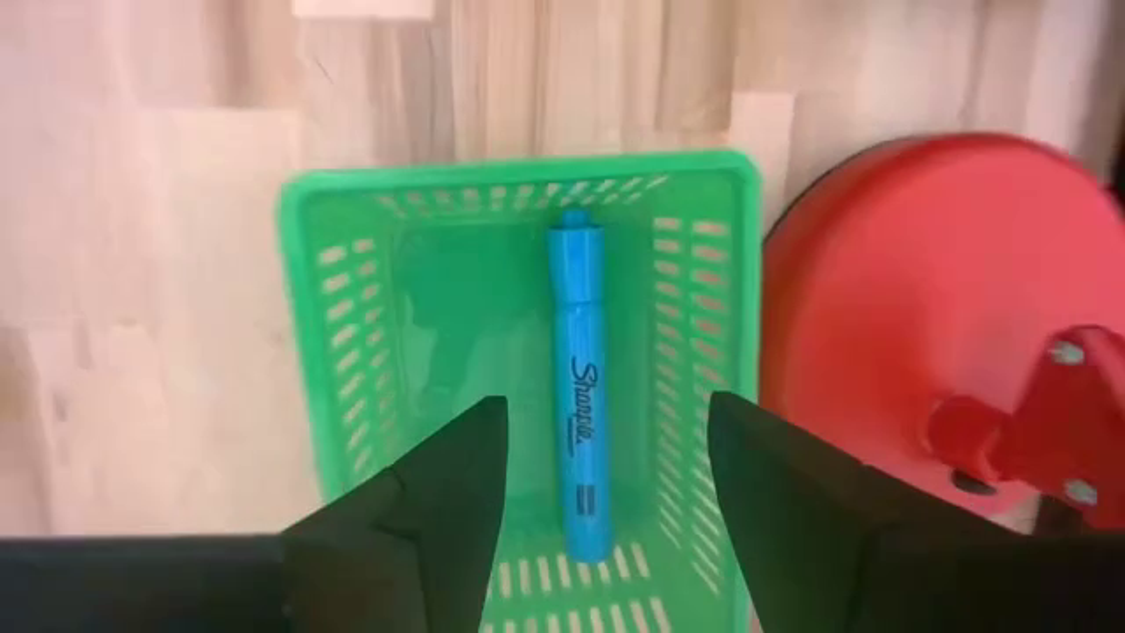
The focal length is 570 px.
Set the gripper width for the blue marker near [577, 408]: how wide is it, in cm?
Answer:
Around 1.6 cm, I'd say.
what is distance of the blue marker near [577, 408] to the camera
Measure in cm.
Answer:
I'd estimate 18.7 cm.
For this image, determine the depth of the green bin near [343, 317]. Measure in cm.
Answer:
14.7 cm from the camera.
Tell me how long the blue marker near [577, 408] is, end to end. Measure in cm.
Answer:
Probably 12.0 cm.
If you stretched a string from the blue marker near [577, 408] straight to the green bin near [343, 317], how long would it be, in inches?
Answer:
Just about 3.1 in.
